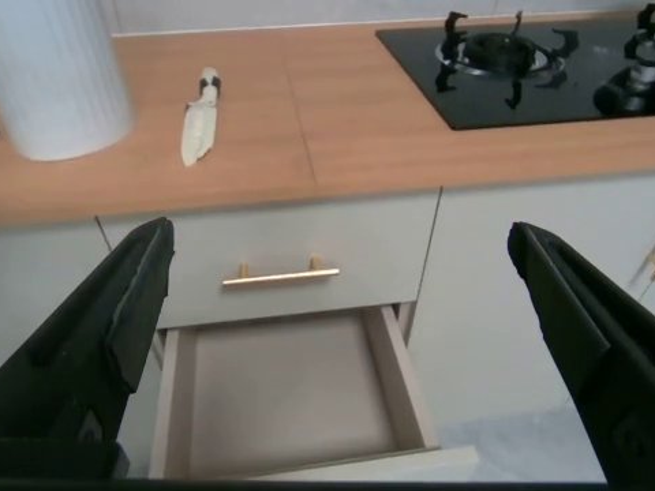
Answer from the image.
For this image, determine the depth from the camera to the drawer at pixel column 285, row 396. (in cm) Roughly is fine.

62 cm

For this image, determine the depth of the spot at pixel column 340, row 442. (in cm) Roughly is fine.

58 cm

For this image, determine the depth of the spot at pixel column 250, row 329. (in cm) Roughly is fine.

69 cm

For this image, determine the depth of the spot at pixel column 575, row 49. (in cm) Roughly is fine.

62 cm

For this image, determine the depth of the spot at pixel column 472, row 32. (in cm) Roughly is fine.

72 cm

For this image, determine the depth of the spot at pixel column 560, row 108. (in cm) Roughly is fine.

53 cm

